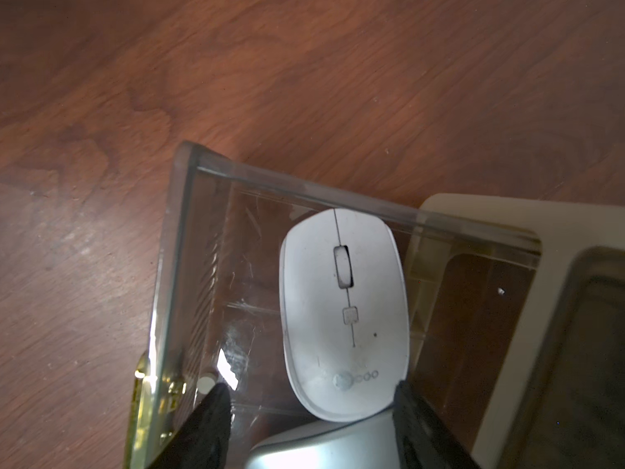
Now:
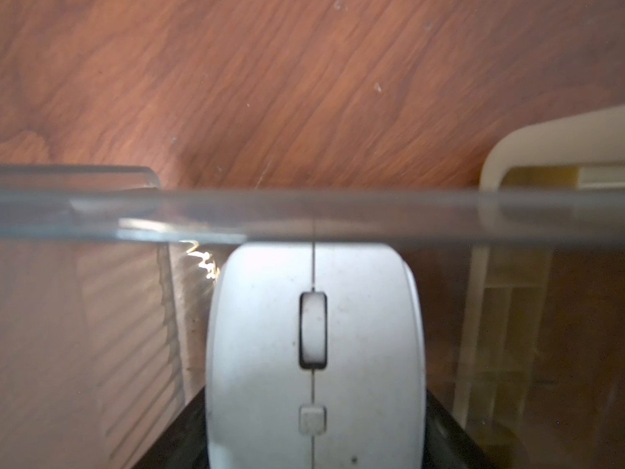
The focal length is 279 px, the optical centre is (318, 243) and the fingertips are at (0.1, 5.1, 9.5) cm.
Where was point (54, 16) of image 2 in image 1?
[205, 46]
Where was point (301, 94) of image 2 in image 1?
[343, 141]
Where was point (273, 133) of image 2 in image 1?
[321, 159]
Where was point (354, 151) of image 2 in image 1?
[365, 183]
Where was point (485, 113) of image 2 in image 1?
[439, 182]
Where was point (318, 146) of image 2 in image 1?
[345, 174]
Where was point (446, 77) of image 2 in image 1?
[423, 157]
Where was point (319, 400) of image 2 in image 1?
[353, 304]
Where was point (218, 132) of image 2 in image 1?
[288, 148]
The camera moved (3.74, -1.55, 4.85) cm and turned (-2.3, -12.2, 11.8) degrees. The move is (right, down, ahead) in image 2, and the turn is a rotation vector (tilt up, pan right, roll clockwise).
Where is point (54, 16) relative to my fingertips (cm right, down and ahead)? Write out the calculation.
Match in image 1: (205, 46)
Lens distortion: small
With the camera's turn undone = (205, 46) rotated by (2.3, 12.2, -11.8) degrees = (231, 65)
Disparity in x = 231 - 54 = 177 px
Pixels from centre = 231 - 318 = -87 px
Depth = (focal length * move right - pixels from centre * move ahead) / disparity = (279 * 3.74 - (-87) * 4.85) / 177 = (1043.46 - (-421.95)) / 177 = 1465.41 / 177 = 8.3 cm
Right of the camera ≈ -7.8 cm
Down from the camera ≈ -6.3 cm
Offset = (right, down, depth) - fingertips = (-7.8, -6.3, 8.3) - (0.1, 5.1, 9.5) = (-7.9, -11.4, -1.2) cm
Between the fingers? no
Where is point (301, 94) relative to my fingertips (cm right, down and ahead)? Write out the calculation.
Match in image 1: (343, 141)
Lens distortion: small
With the camera's turn undone = (343, 141) rotated by (2.3, 12.2, -11.8) degrees = (381, 115)
Disparity in x = 381 - 301 = 80 px
Pixels from centre = 381 - 318 = 63 px
Depth = (focal length * move right - pixels from centre * move ahead) / disparity = (279 * 3.74 - 63 * 4.85) / 80 = (1043.46 - 305.55) / 80 = 737.91 / 80 = 9.2 cm
Right of the camera ≈ -0.5 cm
Down from the camera ≈ -4.6 cm
Offset = (right, down, depth) - fingertips = (-0.5, -4.6, 9.2) - (0.1, 5.1, 9.5) = (-0.6, -9.7, -0.3) cm
Between the fingers? no
